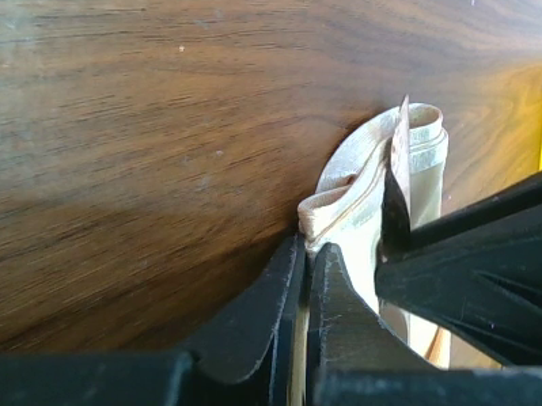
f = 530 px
The 3D distance between pixel column 99, row 14 and pixel column 114, row 188 comes to 3 cm.
Pixel column 272, row 344 sits 8 cm from the camera.
The camera sees pixel column 99, row 14 at a depth of 9 cm.
Depth-wise, pixel column 417, row 276 exceeds pixel column 29, row 255 by 8 cm.
Ranking pixel column 428, row 63 and pixel column 196, row 220 by depth, the farther comes out as pixel column 428, row 63.
In camera coordinates, pixel column 114, row 188 has a depth of 10 cm.
The vector from pixel column 417, row 276 to pixel column 196, row 220 has a length of 8 cm.
